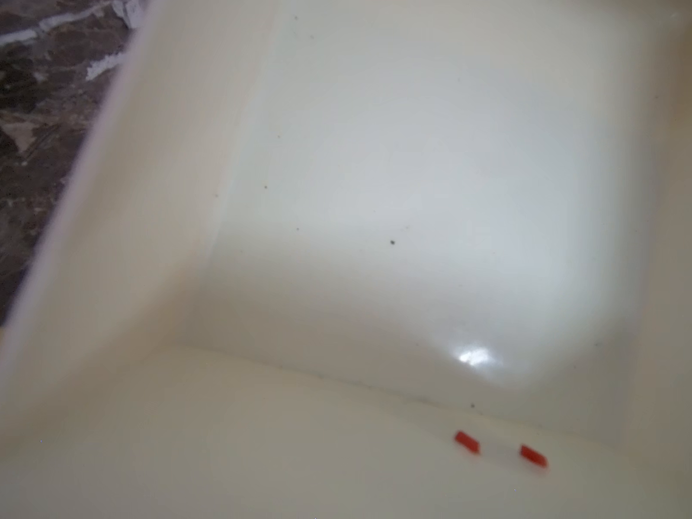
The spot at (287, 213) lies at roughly 145 mm from the camera.
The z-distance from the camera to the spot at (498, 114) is 151 mm.
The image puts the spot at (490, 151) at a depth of 150 mm.
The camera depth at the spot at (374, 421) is 121 mm.
